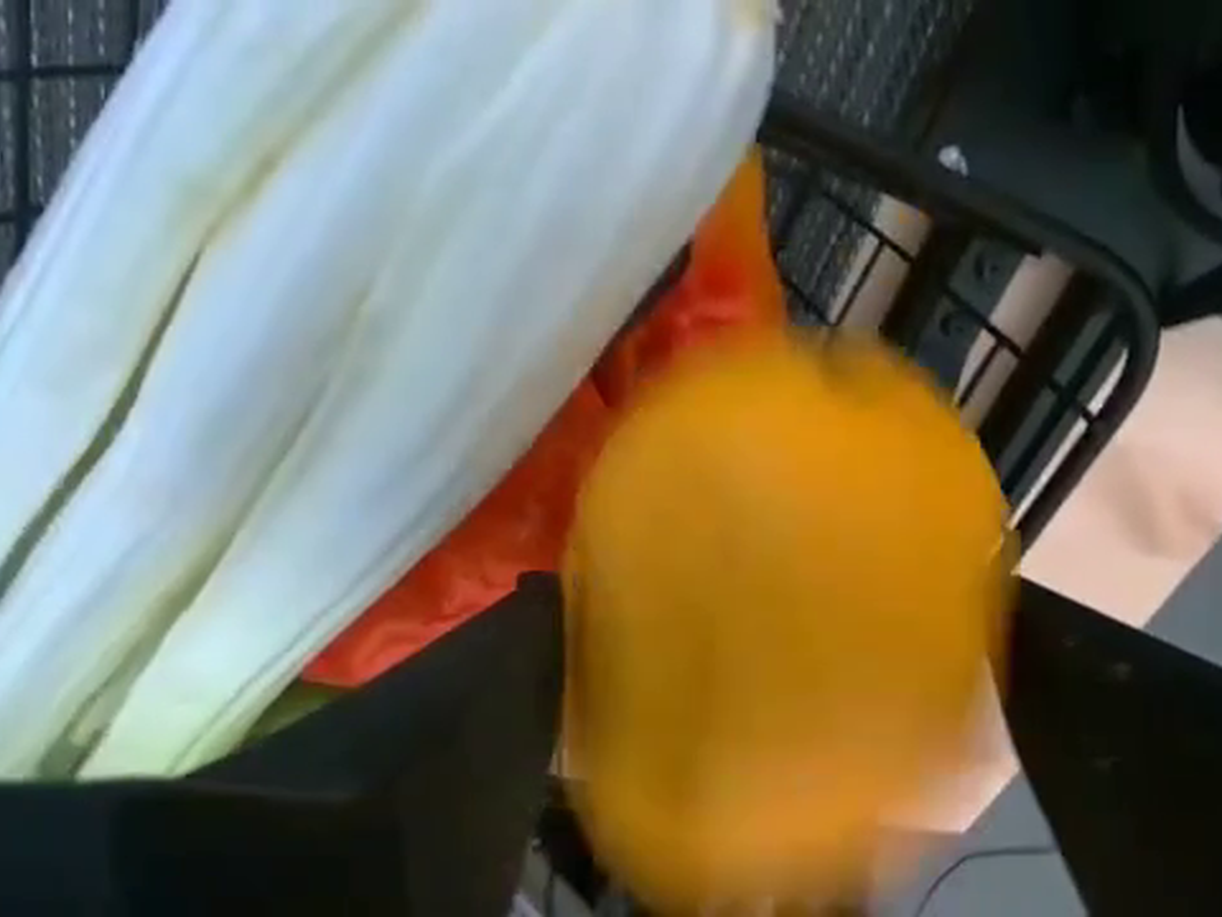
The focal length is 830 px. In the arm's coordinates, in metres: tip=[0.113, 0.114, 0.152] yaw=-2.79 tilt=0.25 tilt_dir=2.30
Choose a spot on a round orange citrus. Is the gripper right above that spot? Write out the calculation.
Round orange citrus: pixel (780, 612)
Going straight down, the gripper lands at: (788, 603)
Gap right in the picture ≈ -0.002 m
Gap up in the picture ≈ 0.005 m
Picture right, in the arm's axes = (cos(yaw), sin(yaw)) = (cos(-2.79), sin(-2.79)) = (-0.939, -0.344)
Picture up, in the arm's axes = (-sin(yaw), cos(yaw)) = (0.344, -0.939)
Move = gap right * picture right + gap up * picture up = -0.002 * (-0.939, -0.344) + 0.005 * (0.344, -0.939) = (0.004, -0.004) m
Target = tip + move = (0.113, 0.114) + (0.004, -0.004) = (0.117, 0.110) m
Distance to move = sqrt(0.004^2 + (-0.004)^2) = 0.006 m
Lined up (within 0.02 m)? 0.006 < 0.02, so yes
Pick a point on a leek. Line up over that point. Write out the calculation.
Leek: pixel (337, 334)
Going straight down, the gripper lands at: (788, 603)
Gap right in the picture ≈ -0.049 m
Gap up in the picture ≈ 0.039 m
Picture right, in the arm's axes = (cos(yaw), sin(yaw)) = (cos(-2.79), sin(-2.79)) = (-0.939, -0.344)
Picture up, in the arm's axes = (-sin(yaw), cos(yaw)) = (0.344, -0.939)
Move = gap right * picture right + gap up * picture up = -0.049 * (-0.939, -0.344) + 0.039 * (0.344, -0.939) = (0.059, -0.020) m
Target = tip + move = (0.113, 0.114) + (0.059, -0.020) = (0.172, 0.094) m
Distance to move = sqrt(0.059^2 + (-0.020)^2) = 0.062 m
Lined up before the move (within 0.02 m)? 0.062 >= 0.02, so no
